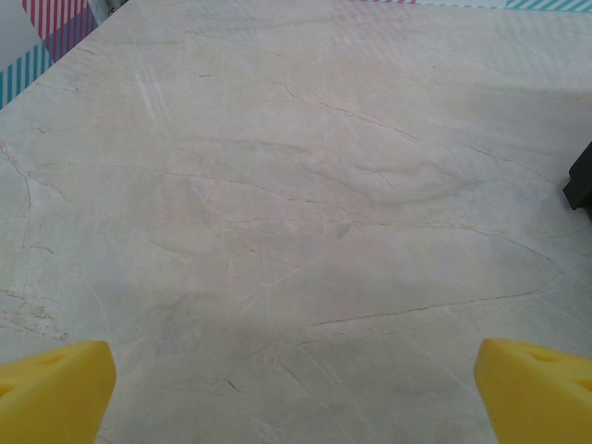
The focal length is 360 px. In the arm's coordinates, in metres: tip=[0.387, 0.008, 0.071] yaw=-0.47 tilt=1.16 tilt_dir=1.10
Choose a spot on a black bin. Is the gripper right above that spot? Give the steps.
Black bin: pixel (581, 176)
Going straight down, the gripper lands at: (293, 413)
Offset right in the picture: about 0.144 m
Offset up in the picture: about 0.100 m
Picture right, in the arm's axes = (cos(yaw), sin(yaw)) = (cos(-0.47), sin(-0.47)) = (0.892, -0.453)
Picture up, in the arm's axes = (-sin(yaw), cos(yaw)) = (0.453, 0.892)
Move = offset right * picture right + offset up * picture up = 0.144 * (0.892, -0.453) + 0.100 * (0.453, 0.892) = (0.174, 0.024) m
Target = tip + move = (0.387, 0.008) + (0.174, 0.024) = (0.561, 0.032) m
Distance to move = sqrt(0.174^2 + 0.024^2) = 0.176 m
Lined up (within 0.02 m)? 0.176 >= 0.02, so no
